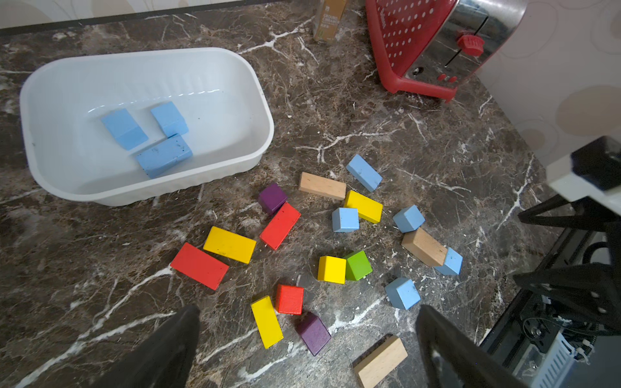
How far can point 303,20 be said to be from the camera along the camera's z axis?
457 millimetres

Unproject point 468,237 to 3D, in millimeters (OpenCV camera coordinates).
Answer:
(301, 77, 408)

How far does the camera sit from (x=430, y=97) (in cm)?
49.6

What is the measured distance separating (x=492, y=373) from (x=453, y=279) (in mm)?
381

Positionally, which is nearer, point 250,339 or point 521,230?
point 250,339

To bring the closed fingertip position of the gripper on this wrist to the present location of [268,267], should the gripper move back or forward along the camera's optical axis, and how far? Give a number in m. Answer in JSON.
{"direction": "forward", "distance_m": 0.202}

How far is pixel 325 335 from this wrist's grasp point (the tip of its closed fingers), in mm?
204

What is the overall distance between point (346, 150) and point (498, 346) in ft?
1.30

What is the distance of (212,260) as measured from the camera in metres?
0.27

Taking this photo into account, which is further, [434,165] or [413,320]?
[434,165]

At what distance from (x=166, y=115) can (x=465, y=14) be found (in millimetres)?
458

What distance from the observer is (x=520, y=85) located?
0.56 m

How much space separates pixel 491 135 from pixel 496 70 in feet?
0.70

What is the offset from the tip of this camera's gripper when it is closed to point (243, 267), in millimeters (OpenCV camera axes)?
(-87, 42, 194)

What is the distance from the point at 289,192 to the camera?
0.34 meters

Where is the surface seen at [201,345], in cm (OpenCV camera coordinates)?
(-12.4, 16.6, 25.3)

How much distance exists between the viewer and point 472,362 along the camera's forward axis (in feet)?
0.21

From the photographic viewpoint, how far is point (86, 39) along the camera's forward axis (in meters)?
0.32

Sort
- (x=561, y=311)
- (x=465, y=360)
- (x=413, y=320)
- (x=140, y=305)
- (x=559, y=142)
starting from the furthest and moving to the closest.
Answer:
(x=559, y=142) → (x=561, y=311) → (x=413, y=320) → (x=140, y=305) → (x=465, y=360)

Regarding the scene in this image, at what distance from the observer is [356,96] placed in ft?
1.43

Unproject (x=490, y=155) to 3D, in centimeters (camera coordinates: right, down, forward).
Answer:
(41.6, -8.2, 49.4)

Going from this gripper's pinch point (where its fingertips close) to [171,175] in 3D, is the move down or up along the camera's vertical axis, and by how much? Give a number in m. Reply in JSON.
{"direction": "up", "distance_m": 0.068}

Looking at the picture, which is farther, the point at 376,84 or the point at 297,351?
the point at 376,84

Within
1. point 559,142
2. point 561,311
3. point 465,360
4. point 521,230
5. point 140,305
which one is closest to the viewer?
point 465,360

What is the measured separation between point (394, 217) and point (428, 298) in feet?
0.43

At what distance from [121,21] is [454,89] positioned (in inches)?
24.51

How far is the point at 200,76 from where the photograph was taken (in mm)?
320
